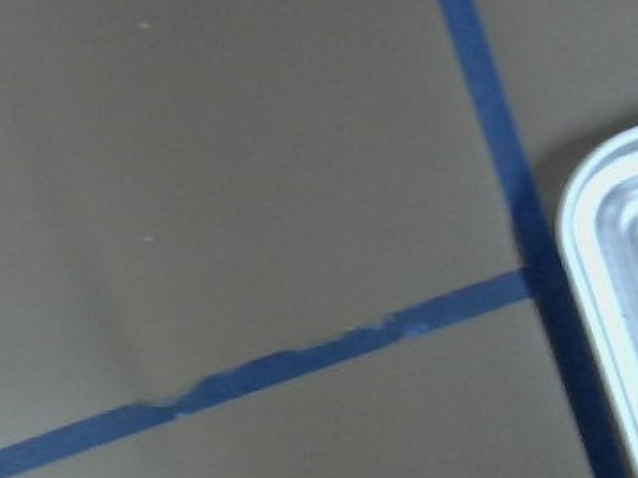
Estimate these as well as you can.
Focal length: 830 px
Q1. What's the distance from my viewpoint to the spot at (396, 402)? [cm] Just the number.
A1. 26.4

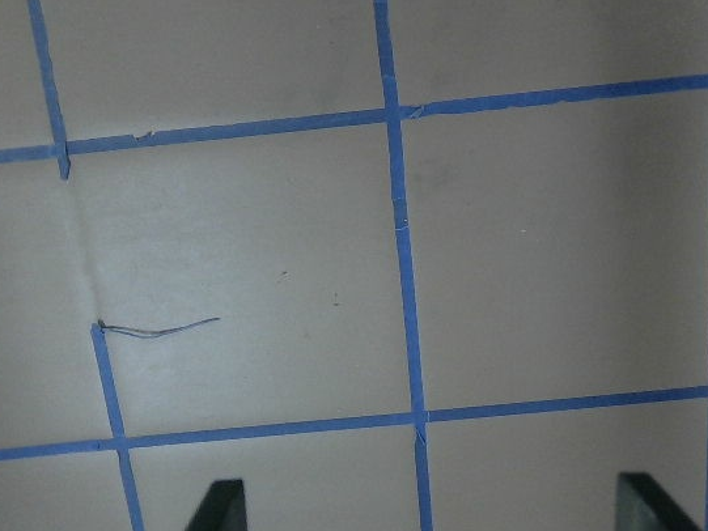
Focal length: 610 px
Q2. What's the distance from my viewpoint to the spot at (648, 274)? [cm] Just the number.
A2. 45.7

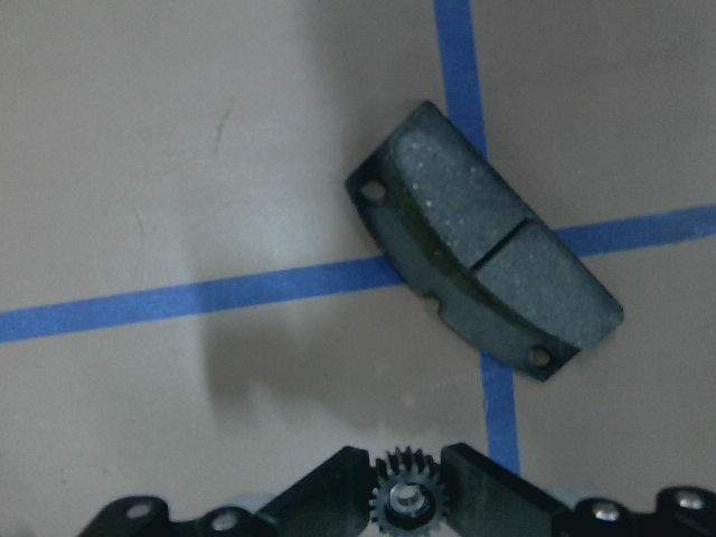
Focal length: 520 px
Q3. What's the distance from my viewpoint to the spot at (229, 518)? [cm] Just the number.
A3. 10.4

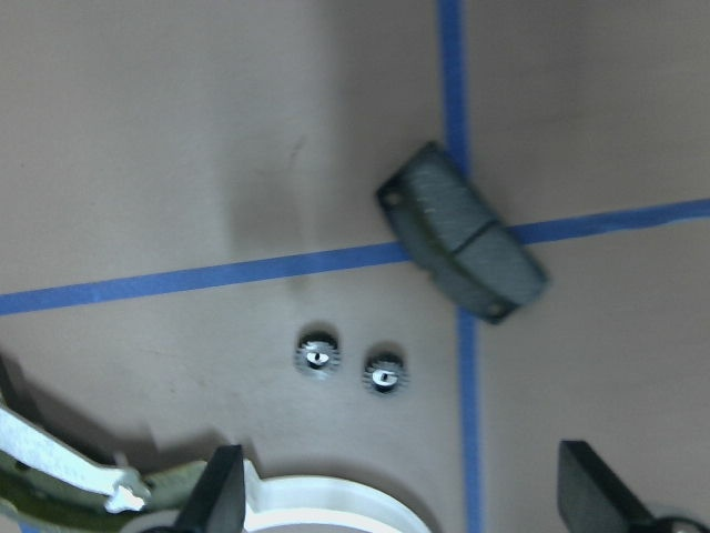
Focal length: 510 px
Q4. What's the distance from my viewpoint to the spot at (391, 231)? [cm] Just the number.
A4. 23.5

